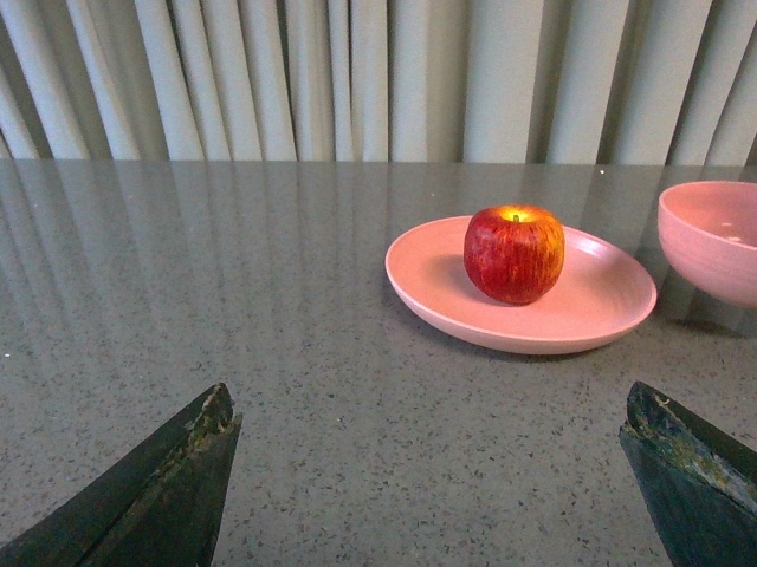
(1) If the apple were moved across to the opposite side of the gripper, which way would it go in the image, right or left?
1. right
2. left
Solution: 2. left
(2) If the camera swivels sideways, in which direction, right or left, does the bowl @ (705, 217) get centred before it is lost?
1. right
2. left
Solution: 1. right
